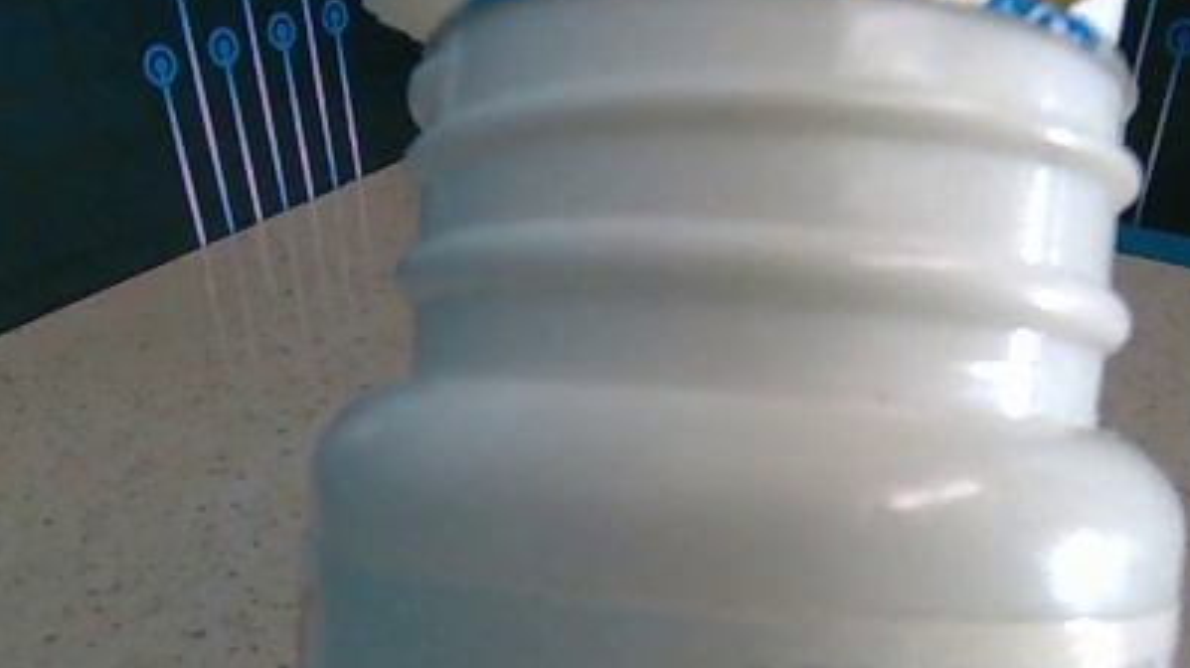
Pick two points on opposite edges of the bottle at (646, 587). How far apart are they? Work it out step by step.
True span ≈ 3.9 cm
Edge pixels: (307, 575), (1175, 606)
Span in the image = √((1175 - 307)² + (606 - 575)²) = 869 px
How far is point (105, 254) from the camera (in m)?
0.521
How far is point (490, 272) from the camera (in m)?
0.048
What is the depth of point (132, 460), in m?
0.411
